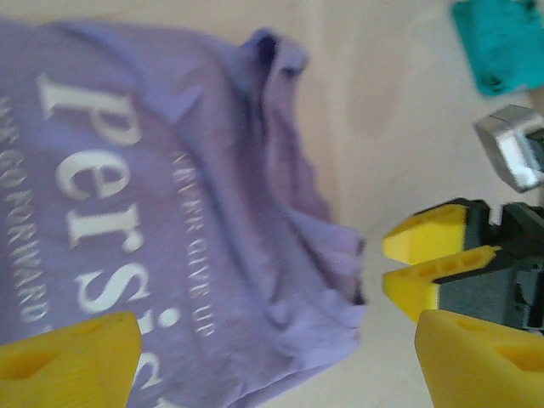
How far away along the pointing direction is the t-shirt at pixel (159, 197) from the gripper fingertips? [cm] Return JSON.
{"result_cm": 9.9}
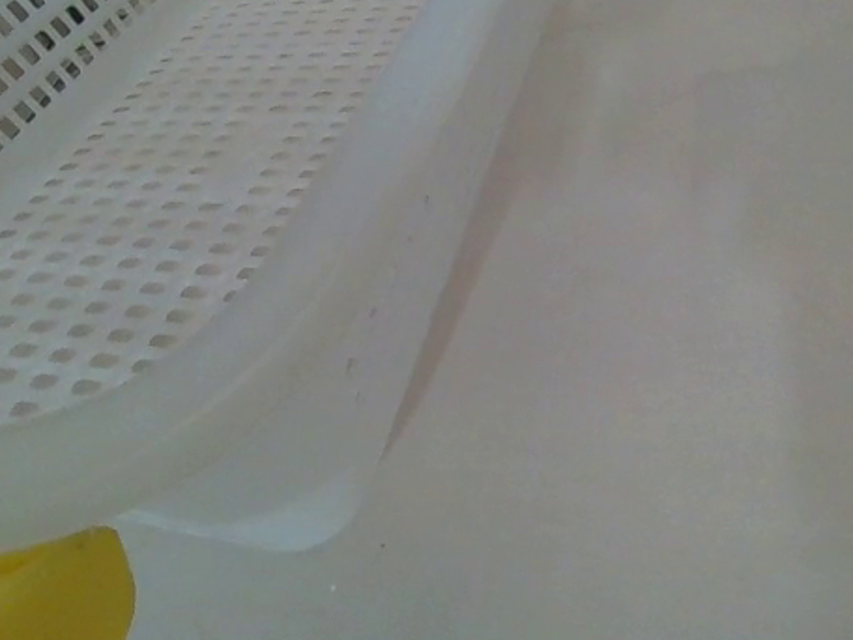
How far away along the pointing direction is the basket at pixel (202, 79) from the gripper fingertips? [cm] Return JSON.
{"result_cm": 25.4}
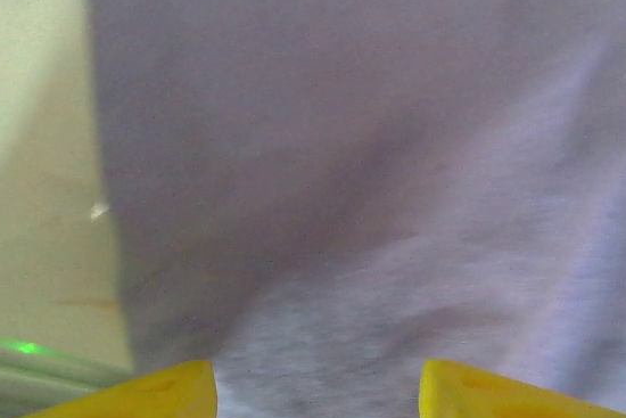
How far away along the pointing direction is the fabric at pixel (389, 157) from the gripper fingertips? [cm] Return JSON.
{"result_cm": 3.6}
